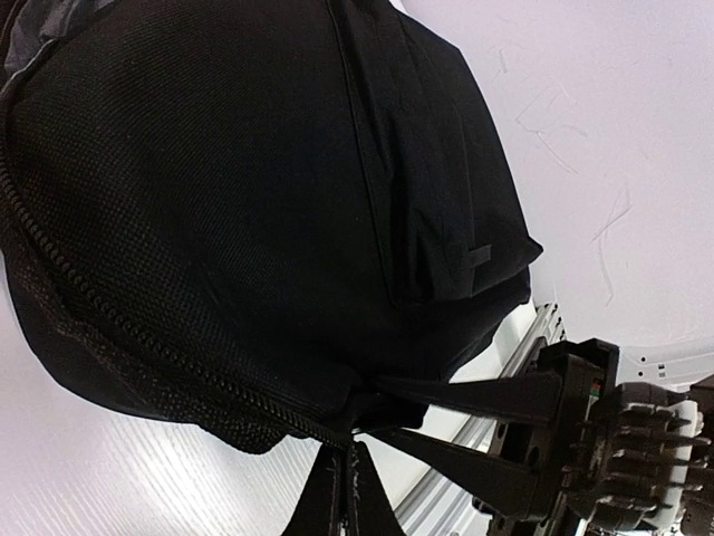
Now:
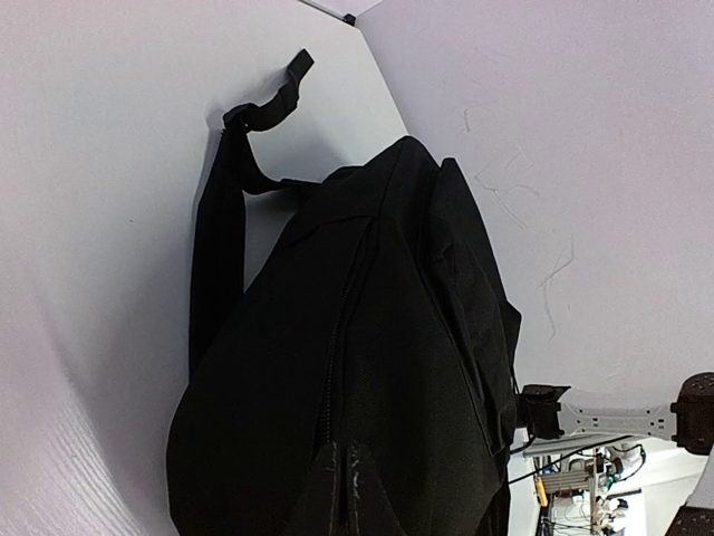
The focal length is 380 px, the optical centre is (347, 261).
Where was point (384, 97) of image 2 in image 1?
hidden
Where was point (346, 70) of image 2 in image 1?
hidden
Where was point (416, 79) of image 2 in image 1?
[449, 25]
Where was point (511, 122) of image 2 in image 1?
[550, 58]
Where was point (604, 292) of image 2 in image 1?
[665, 247]
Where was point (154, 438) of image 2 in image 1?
hidden
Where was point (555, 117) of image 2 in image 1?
[595, 50]
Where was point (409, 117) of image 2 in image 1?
hidden
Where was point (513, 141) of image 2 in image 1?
[554, 78]
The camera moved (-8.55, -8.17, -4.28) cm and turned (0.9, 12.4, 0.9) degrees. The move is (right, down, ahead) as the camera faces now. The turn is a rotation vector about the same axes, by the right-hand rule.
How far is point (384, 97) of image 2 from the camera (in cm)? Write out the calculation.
Match in image 1: hidden, so can't triangulate
Depth ≈ 65.1 cm
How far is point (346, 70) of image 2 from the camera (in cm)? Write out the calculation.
Match in image 1: hidden, so can't triangulate
Depth ≈ 55.3 cm
